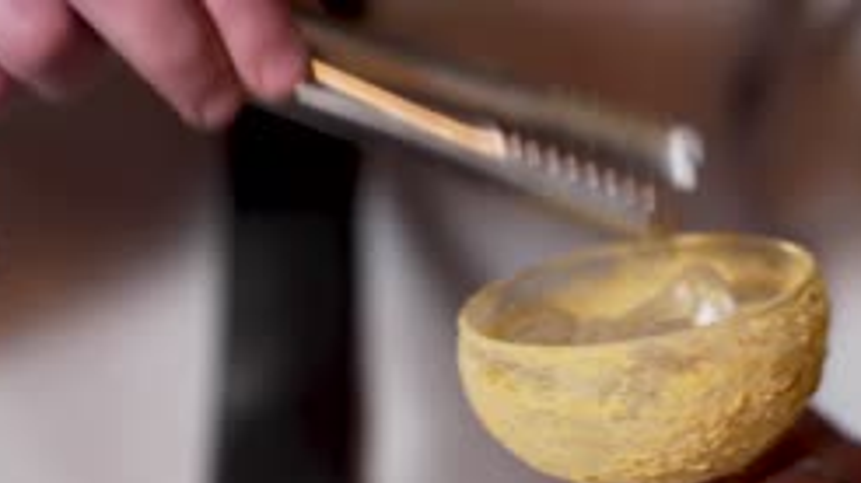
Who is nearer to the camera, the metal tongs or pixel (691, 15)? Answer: The metal tongs
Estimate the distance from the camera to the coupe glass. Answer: Approx. 0.718 meters
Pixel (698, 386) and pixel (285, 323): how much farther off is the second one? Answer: Approx. 0.177 meters
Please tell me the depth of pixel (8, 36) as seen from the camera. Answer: Approx. 0.710 meters
